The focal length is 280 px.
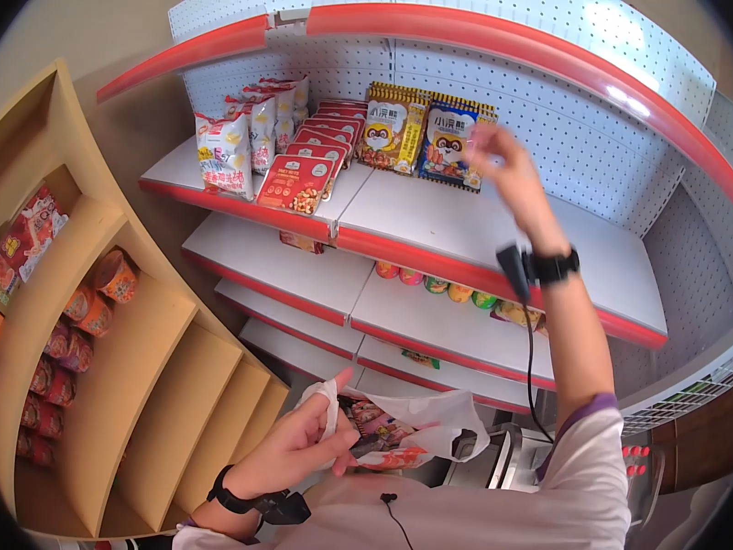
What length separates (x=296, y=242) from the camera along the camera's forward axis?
0.821 m

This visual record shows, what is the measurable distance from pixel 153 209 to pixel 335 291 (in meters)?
0.723

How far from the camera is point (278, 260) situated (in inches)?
32.09

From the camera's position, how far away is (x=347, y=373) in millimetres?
269

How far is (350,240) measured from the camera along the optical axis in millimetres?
439

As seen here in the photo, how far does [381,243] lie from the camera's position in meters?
0.430

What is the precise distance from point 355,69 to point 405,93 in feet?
0.400

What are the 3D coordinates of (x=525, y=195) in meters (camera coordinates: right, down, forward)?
(0.163, -0.080, 0.247)

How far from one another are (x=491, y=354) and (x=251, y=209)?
0.659m

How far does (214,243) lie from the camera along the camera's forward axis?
2.753 feet

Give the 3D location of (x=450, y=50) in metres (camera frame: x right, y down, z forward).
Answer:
(0.155, -0.409, 0.374)

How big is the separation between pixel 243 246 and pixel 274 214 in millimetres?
430

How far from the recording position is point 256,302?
1.042 m

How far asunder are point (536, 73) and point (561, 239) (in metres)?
0.359

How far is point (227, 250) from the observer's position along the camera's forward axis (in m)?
0.837

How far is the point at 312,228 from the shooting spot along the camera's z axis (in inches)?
18.16

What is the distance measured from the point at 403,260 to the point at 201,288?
3.246 feet

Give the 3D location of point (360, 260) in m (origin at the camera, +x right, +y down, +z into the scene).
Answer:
(-0.017, -0.042, 0.805)
